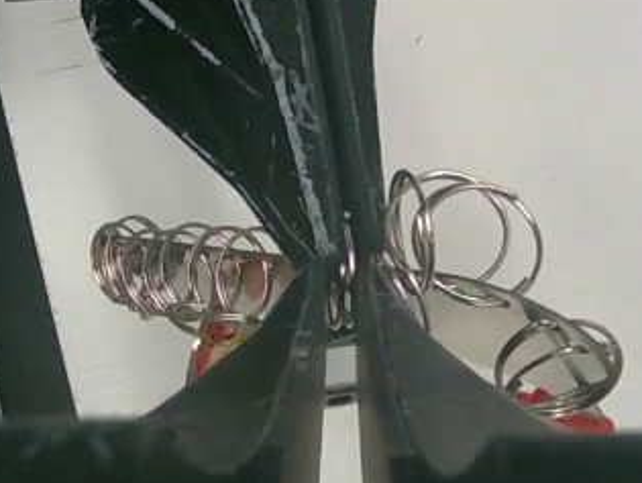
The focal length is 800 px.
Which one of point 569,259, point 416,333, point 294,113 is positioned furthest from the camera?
point 569,259

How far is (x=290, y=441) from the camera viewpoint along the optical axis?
0.08m

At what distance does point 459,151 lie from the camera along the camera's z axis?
19.55 inches

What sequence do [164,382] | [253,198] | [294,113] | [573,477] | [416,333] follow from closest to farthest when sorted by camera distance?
[573,477], [416,333], [294,113], [253,198], [164,382]

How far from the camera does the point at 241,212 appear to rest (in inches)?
18.19

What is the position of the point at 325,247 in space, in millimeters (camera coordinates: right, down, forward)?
(1, 1, 150)

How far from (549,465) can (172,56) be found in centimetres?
15.1

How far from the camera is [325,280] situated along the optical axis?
138 mm

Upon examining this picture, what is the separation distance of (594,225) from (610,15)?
0.19m

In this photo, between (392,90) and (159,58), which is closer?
(159,58)

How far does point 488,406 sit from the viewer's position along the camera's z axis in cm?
8.4

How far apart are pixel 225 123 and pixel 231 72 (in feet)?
0.04

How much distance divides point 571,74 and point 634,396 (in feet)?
0.74

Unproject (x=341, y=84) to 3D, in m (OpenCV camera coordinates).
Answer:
(0.004, -0.029, 0.143)

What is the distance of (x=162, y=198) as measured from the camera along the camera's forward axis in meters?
0.46

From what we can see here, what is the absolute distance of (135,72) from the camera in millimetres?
172

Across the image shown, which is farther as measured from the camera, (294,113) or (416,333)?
(294,113)

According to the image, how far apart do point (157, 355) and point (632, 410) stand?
253mm

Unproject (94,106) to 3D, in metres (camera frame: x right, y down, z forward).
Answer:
(-0.139, -0.083, 0.488)

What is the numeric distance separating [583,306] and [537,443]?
0.44 metres

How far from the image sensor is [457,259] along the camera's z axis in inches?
18.10

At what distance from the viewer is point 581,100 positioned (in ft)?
1.72

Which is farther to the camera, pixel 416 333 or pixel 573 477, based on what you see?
pixel 416 333
